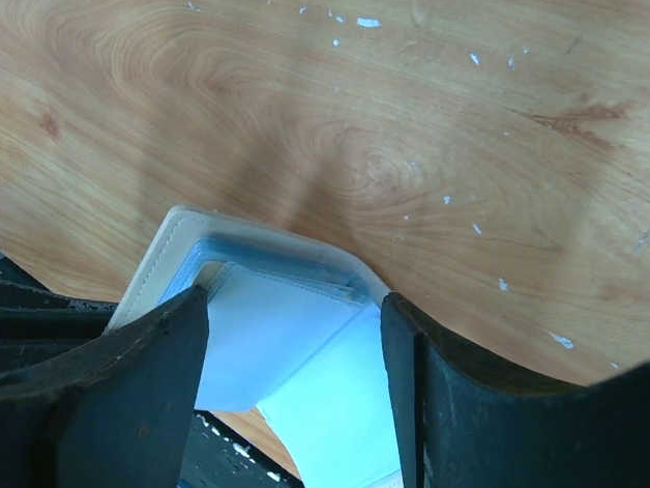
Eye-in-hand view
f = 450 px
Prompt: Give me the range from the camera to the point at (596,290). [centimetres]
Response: In camera coordinates, the point at (596,290) has a depth of 14.0 cm.

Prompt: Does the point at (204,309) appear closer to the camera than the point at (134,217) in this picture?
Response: Yes.

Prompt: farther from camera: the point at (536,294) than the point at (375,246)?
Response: No.

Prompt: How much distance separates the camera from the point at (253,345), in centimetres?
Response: Along the camera's viewing axis, the point at (253,345) is 17.4 cm out.

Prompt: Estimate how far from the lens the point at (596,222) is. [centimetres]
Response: The distance from the camera to the point at (596,222) is 13.5 cm.

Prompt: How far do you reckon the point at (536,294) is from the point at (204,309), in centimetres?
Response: The direct distance between the point at (536,294) and the point at (204,309) works out to 10.9 cm.

